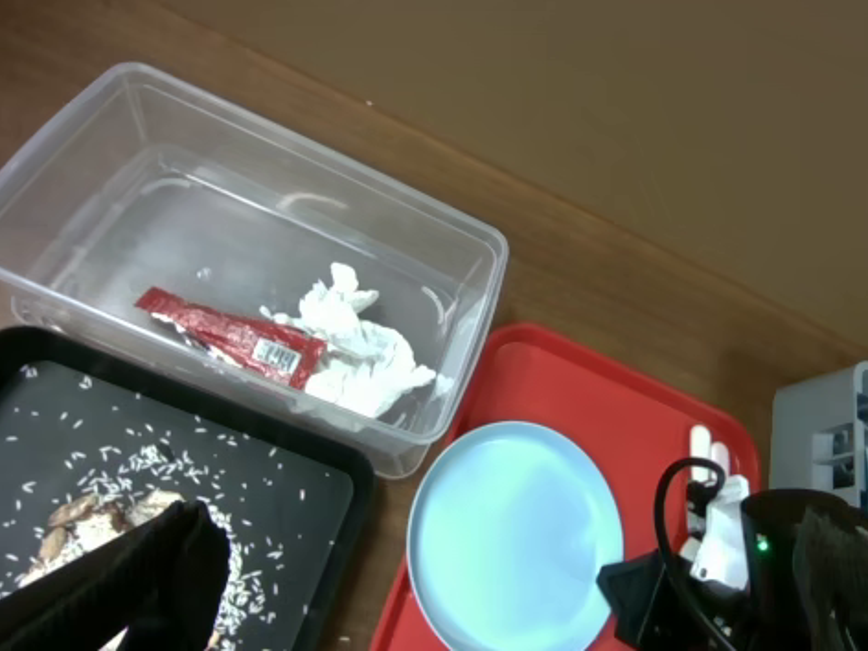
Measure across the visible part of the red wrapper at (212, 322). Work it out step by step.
True span ≈ 13.4 cm
Endpoints: (146, 294), (313, 367)
Apparent span = sqrt((313 - 146)^2 + (367 - 294)^2) = 182 px
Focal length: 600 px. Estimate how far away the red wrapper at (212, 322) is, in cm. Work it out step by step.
Distance = focal length * true span / apparent span = 600 * 13.4 / 182 = 44.2 cm
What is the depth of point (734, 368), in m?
0.640
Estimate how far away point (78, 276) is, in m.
0.451
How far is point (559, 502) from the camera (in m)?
0.505
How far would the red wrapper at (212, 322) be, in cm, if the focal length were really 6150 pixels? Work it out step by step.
Distance = focal length * true span / apparent span = 6150 * 13.4 / 182 = 452.8 cm
